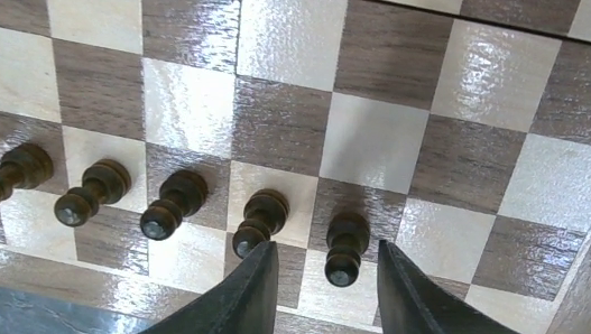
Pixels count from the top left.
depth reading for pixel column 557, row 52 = 13.2 centimeters.
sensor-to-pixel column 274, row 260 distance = 13.7 centimeters.
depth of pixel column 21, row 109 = 17.6 centimeters.
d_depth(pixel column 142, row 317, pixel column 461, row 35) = 7.3 centimeters.
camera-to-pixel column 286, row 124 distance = 15.8 centimeters.
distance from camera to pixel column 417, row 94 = 14.6 centimeters.
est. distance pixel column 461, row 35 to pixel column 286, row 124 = 6.0 centimeters.
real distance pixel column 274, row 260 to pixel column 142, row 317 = 10.2 centimeters.
